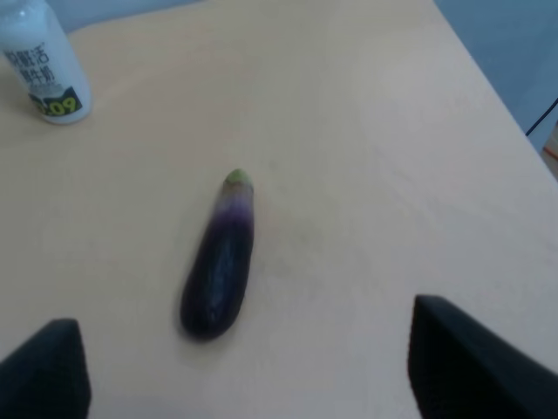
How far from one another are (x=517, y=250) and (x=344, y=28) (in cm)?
30.6

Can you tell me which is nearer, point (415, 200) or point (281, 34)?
point (415, 200)

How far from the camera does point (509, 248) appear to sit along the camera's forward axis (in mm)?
430

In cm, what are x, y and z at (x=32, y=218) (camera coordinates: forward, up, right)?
(47.5, 0.2, -22.1)

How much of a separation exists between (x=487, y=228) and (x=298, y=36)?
29.3 centimetres

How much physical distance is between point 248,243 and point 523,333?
8.41 inches

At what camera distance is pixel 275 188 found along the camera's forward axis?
47.7 cm

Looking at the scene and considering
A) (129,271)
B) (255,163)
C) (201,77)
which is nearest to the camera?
(129,271)

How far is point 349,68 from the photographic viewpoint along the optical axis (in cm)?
55.3

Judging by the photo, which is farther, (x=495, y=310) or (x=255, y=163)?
(x=255, y=163)

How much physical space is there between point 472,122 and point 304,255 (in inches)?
8.24

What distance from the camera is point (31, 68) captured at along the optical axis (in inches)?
18.47

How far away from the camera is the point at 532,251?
42.8 cm

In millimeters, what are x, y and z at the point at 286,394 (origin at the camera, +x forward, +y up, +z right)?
(379, -122, 2)

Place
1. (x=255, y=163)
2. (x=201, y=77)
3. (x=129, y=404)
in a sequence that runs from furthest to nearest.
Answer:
1. (x=201, y=77)
2. (x=255, y=163)
3. (x=129, y=404)

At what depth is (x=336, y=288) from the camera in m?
0.420

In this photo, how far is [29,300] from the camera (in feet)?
1.415

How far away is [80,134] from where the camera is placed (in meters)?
0.526

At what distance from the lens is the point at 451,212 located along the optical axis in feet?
1.482

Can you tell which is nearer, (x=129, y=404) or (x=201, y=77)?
(x=129, y=404)

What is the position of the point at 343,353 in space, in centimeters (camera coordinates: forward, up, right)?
(39.2, -9.7, 4.4)

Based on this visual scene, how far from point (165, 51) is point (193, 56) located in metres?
0.034

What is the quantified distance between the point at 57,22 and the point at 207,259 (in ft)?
0.849
